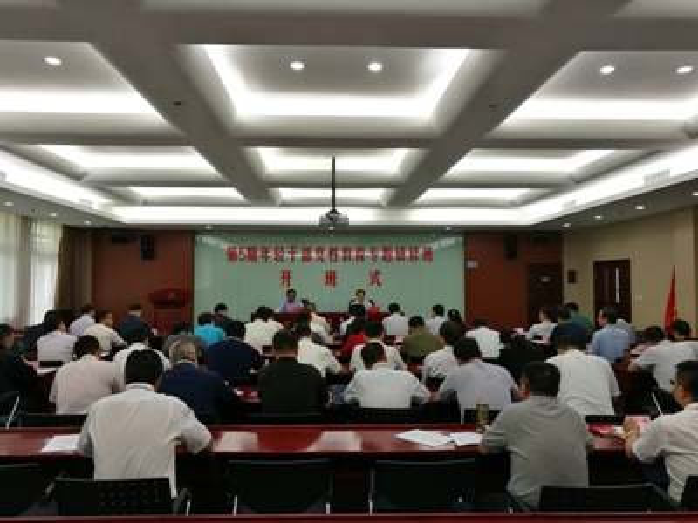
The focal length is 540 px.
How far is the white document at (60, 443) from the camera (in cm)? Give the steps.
Opposite edges: (40, 449), (77, 448)
Actual size ≈ 20.3 cm
Size in pixels = √((77 − 40)² + (449 − 448)²) = 37 px
Distance = focal length × actual size / size in pixels = 540 × 20.3 / 37 = 296.3 cm
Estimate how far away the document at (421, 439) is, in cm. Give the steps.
Opposite edges: (396, 436), (452, 441)
Actual size ≈ 31.5 cm
Size in pixels = √((452 − 396)² + (441 − 436)²) = 56 px
Distance = focal length × actual size / size in pixels = 540 × 31.5 / 56 = 303.8 cm
